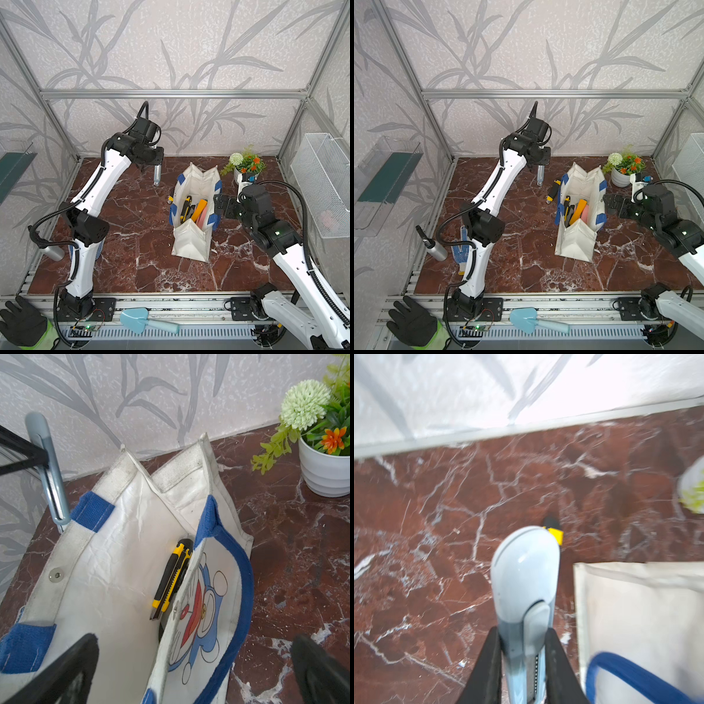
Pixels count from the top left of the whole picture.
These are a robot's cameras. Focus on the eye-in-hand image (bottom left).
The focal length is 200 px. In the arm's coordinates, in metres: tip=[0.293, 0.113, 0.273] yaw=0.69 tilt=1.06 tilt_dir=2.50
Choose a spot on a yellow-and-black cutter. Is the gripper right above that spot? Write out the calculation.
Yellow-and-black cutter: at (171, 581)
Where the gripper would land: (258, 654)
Offset right in the picture ≈ -0.138 m
Offset up in the picture ≈ 0.110 m
Picture right, in the arm's axes = (cos(yaw), sin(yaw)) = (cos(0.69), sin(0.69)) = (0.771, 0.637)
Picture up, in the arm's axes = (-sin(yaw), cos(yaw)) = (-0.637, 0.771)
Move = offset right × picture right + offset up × picture up = -0.138 × (0.771, 0.637) + 0.110 × (-0.637, 0.771) = (-0.176, -0.003) m
Goal = tip + move = (0.293, 0.113) + (-0.176, -0.003) = (0.117, 0.110) m
Length of the move = √((-0.176)² + (-0.003)²) = 0.176 m
Lined up (within 0.02 m)? 0.176 ≥ 0.02, so no
